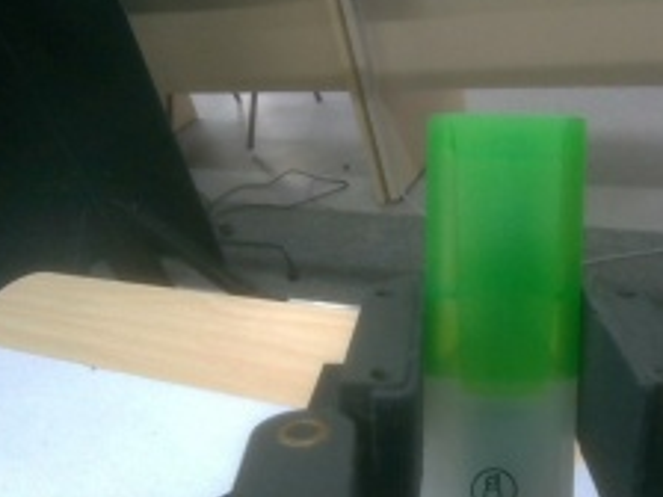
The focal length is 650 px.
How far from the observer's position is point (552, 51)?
1.393 meters

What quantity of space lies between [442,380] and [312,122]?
2507mm

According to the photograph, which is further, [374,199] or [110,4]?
[374,199]

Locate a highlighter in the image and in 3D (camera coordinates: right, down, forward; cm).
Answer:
[501, 377], at (2.4, 1.8, 8.8)

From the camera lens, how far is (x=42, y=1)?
1285 mm

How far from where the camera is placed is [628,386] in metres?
0.070

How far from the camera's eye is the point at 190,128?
110.57 inches

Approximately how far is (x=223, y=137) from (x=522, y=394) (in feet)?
8.640

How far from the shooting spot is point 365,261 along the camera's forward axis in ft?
5.590

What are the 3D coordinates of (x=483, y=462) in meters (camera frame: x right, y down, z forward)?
(0.022, 0.031, 0.089)

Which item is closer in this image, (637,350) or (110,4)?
(637,350)

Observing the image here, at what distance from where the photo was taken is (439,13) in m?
1.487

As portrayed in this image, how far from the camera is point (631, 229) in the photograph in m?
1.501

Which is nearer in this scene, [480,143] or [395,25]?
[480,143]

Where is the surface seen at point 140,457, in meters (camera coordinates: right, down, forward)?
(-0.095, 0.107, 0.344)

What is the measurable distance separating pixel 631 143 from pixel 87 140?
1.444 m

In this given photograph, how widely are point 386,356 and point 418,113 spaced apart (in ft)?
6.106

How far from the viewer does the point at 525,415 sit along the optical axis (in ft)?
0.286
